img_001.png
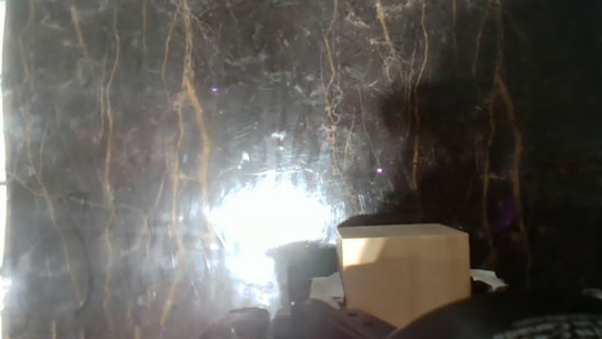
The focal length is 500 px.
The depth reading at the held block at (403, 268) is 17.9 centimeters.
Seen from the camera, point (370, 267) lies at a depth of 17.9 centimeters.
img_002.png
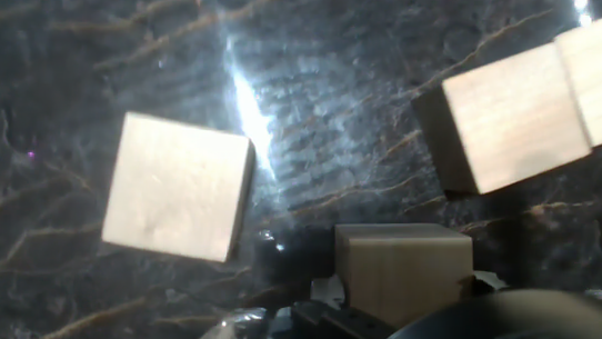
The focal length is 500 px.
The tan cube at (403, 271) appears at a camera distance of 17.7 centimeters.
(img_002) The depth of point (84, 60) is 24.3 centimeters.
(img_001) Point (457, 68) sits 23.6 centimeters from the camera.
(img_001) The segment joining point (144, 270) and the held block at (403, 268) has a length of 12.9 centimeters.
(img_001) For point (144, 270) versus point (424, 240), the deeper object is point (144, 270).
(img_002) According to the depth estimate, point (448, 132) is 21.8 centimeters from the camera.
